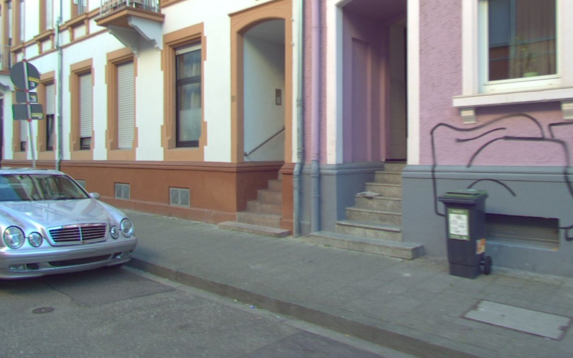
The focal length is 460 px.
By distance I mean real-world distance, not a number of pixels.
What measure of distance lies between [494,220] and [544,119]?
1.26m

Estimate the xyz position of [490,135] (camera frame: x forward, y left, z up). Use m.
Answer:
(5.35, -2.47, 0.51)

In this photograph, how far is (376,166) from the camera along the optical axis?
769 centimetres

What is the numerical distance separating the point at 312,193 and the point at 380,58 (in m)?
2.67

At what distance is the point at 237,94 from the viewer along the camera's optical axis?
8.67 meters

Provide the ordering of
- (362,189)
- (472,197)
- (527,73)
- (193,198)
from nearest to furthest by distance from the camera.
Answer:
(472,197)
(527,73)
(362,189)
(193,198)

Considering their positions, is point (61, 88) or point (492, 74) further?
point (61, 88)

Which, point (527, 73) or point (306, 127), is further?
point (306, 127)

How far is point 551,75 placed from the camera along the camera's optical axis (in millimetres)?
5003

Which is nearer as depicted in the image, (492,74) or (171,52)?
(492,74)

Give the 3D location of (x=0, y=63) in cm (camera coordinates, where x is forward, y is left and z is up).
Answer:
(1883, 1136, 451)

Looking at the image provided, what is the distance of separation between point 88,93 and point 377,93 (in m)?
9.61

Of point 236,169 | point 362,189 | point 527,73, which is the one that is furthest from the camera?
point 236,169

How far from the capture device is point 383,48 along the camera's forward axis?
7828mm

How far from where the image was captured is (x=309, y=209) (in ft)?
24.2

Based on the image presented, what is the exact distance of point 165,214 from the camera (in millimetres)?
10343

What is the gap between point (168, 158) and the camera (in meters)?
10.4

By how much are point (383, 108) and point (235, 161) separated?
2.94 m

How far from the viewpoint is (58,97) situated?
14.6 m

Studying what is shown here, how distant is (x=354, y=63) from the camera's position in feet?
24.3

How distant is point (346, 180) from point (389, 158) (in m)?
1.27

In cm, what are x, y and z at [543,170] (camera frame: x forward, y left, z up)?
(489, -286, 8)

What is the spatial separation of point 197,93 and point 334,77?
449 centimetres
